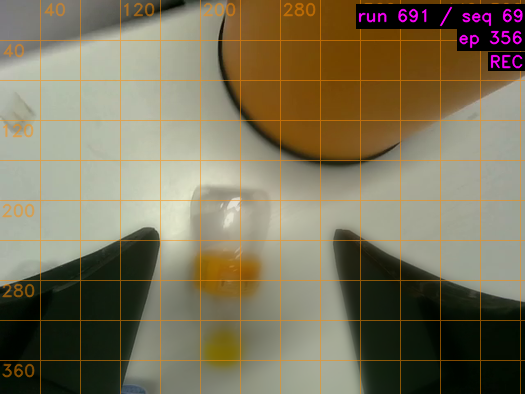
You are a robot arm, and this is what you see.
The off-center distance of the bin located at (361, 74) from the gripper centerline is 6 centimeters to the right.
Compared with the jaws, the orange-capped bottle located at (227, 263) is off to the left.
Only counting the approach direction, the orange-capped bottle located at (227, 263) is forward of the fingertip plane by 4 centimeters.
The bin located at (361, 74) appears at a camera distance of 18 centimeters.
